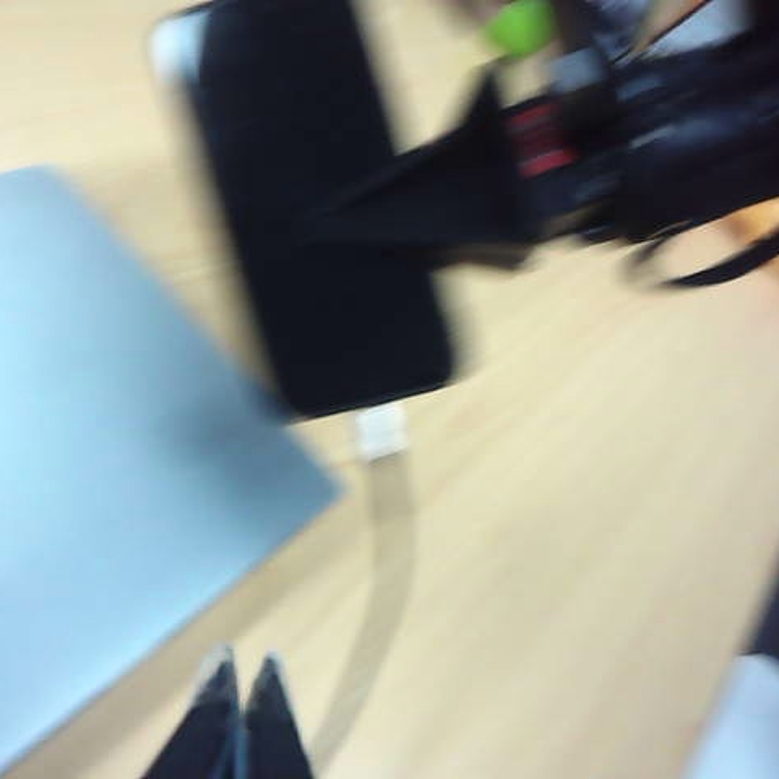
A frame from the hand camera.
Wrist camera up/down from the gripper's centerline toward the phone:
up
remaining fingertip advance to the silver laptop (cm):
17.0
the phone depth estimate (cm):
26.0
